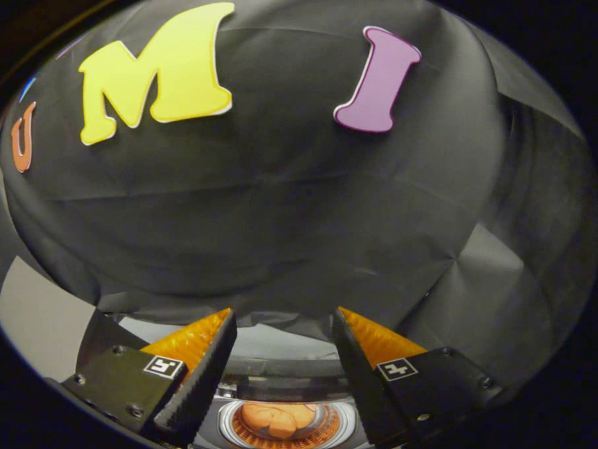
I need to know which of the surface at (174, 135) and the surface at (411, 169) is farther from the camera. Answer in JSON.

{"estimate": "surface at (411, 169)"}

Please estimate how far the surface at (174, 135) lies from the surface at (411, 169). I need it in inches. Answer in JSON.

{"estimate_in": 16.7}

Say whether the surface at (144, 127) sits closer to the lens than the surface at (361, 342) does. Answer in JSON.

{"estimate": false}

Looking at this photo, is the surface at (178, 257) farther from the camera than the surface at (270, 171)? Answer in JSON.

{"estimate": true}

